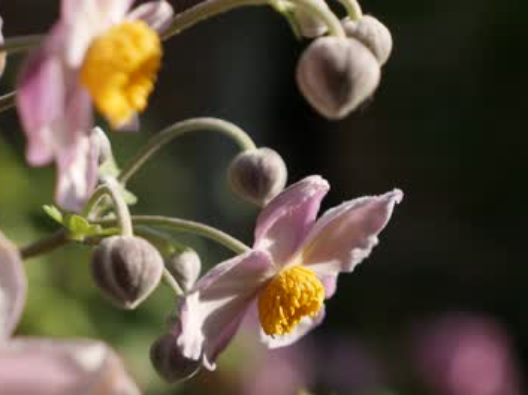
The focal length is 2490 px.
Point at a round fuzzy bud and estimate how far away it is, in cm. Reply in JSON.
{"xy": [337, 75], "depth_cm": 37.1}
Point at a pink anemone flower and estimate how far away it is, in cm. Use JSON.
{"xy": [280, 270], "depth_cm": 42.5}
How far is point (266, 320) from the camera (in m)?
0.422
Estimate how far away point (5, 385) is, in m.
0.348
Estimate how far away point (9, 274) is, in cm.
34.7
